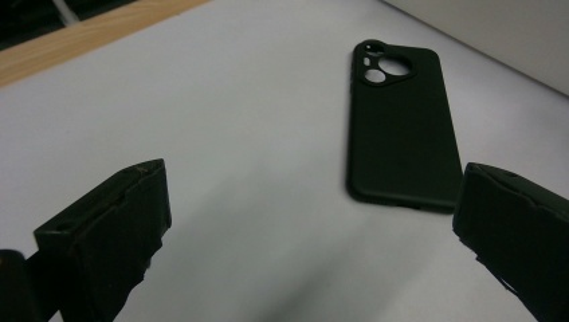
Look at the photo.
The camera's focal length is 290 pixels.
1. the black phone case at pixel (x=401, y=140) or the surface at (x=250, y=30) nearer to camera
the black phone case at pixel (x=401, y=140)
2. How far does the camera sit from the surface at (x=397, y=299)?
6.3 in
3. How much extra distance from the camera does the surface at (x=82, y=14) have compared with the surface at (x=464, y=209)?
52.3 in
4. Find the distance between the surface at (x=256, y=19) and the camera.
12.1 in
